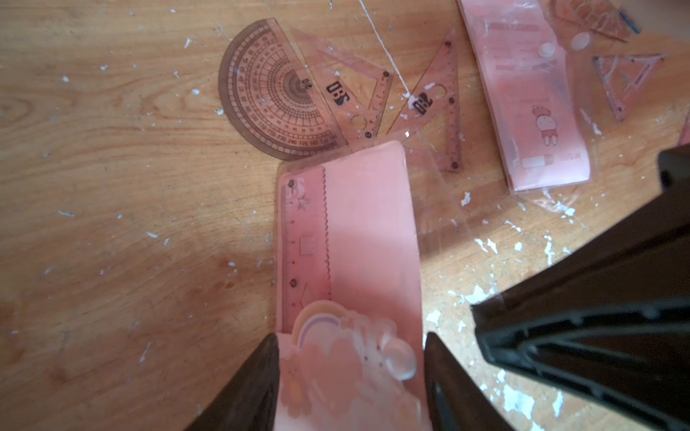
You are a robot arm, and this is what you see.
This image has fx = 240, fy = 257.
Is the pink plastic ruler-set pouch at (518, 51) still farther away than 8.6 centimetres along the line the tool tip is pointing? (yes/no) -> Yes.
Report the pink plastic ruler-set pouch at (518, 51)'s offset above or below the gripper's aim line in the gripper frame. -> A correction of 10.7 centimetres up.
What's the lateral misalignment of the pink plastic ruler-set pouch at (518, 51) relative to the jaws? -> Roughly 14.3 centimetres right for the pink plastic ruler-set pouch at (518, 51).
